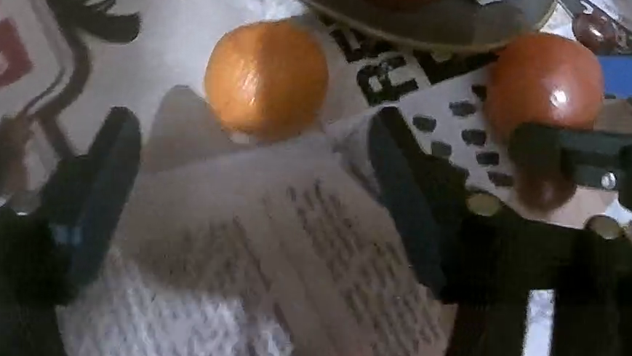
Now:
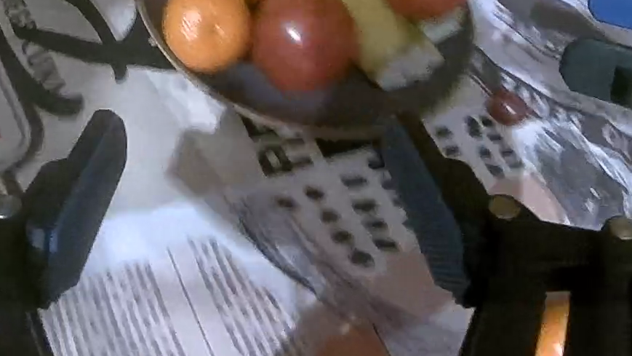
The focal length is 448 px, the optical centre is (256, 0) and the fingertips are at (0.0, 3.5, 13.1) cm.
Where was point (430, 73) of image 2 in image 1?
out of view
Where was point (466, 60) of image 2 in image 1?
out of view
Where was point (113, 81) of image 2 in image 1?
out of view
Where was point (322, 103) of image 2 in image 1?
[425, 17]
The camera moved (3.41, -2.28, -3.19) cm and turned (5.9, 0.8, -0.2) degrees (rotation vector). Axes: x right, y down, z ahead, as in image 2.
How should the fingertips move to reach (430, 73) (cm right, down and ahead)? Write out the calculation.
Same point in image 1: out of view, so can't triangulate
Depth by eye ≈ 22.0 cm
Right of the camera ≈ 9.1 cm
Down from the camera ≈ 3.8 cm
From the fingertips = (right, down, depth) - fingertips = (9.1, 3.8, 22.0) - (0.0, 3.5, 13.1) = (9.1, 0.3, 8.9) cm
If I closed now, would that point be between the fingertips? no
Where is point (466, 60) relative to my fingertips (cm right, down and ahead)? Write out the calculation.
Same point in image 1: out of view, so can't triangulate
Depth by eye ≈ 22.0 cm
Right of the camera ≈ 11.3 cm
Down from the camera ≈ 3.2 cm
From the fingertips = (right, down, depth) - fingertips = (11.3, 3.2, 22.0) - (0.0, 3.5, 13.1) = (11.3, -0.3, 8.9) cm
If I closed now, would that point be between the fingertips? no
